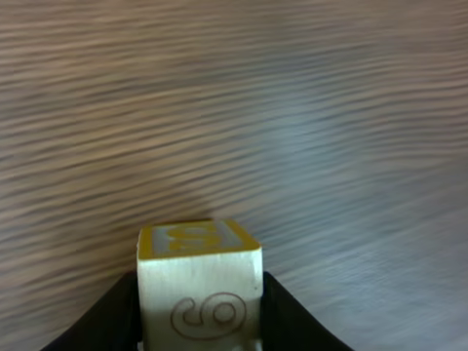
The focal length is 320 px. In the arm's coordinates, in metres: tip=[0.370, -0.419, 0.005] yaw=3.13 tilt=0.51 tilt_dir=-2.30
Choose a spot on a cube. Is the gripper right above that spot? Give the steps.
Cube: pixel (201, 265)
Going straight down, the gripper lands at: (199, 288)
Offset right in the image ≈ -0.006 m
Offset up in the image ≈ 0.014 m
Image right, in the arm's axes = (cos(yaw), sin(yaw)) = (cos(3.13), sin(3.13)) = (-1.000, 0.012)
Image up, in the arm's axes = (-sin(yaw), cos(yaw)) = (-0.012, -1.000)
Move = offset right × image right + offset up × image up = -0.006 × (-1.000, 0.012) + 0.014 × (-0.012, -1.000) = (0.006, -0.014) m
Goal = tip + move = (0.370, -0.419) + (0.006, -0.014) = (0.376, -0.433) m
Length of the move = √(0.006² + (-0.014)²) = 0.015 m
Lined up (within 0.02 m)? 0.015 < 0.02, so yes
